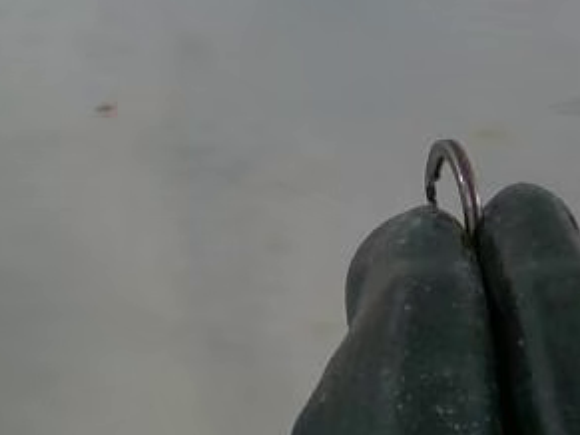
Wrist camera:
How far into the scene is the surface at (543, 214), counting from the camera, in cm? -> 8.4 centimetres
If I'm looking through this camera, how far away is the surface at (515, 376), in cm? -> 6.4 centimetres
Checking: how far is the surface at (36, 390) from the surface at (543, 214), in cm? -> 91.0 centimetres
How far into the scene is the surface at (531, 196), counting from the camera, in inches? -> 3.5 inches
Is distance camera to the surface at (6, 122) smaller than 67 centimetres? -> no
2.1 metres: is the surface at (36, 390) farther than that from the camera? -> no
